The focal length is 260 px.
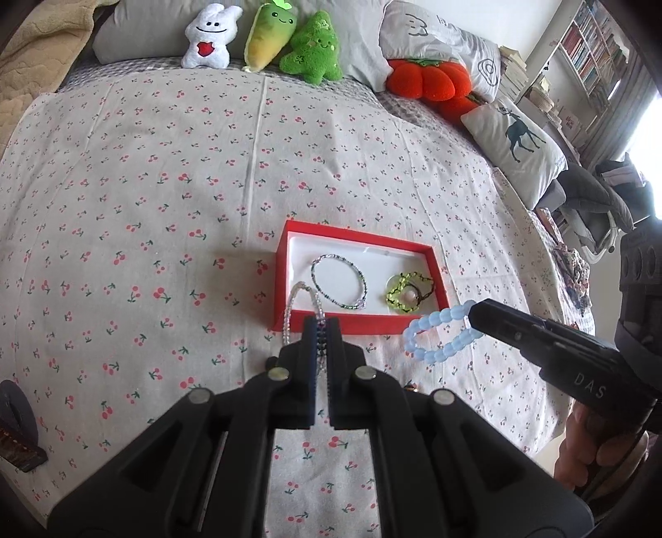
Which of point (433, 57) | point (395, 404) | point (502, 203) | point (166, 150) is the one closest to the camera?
point (395, 404)

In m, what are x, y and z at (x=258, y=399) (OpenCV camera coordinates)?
(-0.019, 0.042, 0.067)

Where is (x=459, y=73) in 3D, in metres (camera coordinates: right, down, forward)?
(0.478, -0.642, 0.599)

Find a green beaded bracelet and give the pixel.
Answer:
(408,293)

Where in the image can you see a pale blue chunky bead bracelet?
(441, 337)

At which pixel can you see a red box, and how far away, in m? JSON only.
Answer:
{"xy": [352, 325], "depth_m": 0.231}

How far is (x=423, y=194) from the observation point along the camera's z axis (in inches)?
17.47

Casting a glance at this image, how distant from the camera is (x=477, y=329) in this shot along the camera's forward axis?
0.138m

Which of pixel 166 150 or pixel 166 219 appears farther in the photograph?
pixel 166 150

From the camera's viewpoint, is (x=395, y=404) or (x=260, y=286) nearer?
(x=395, y=404)

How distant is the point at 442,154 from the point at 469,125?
0.357 meters

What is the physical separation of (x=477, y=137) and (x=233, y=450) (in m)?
0.964

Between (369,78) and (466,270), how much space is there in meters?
0.654

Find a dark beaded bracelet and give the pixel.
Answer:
(339, 280)

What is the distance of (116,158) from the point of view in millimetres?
247

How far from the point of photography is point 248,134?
34.5cm

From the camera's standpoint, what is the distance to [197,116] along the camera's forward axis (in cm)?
31.6

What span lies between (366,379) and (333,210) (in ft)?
0.894

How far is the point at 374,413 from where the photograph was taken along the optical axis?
2.50 inches

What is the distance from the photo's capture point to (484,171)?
543 millimetres

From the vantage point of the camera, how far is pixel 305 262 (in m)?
0.244

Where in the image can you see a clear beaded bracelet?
[300,304]
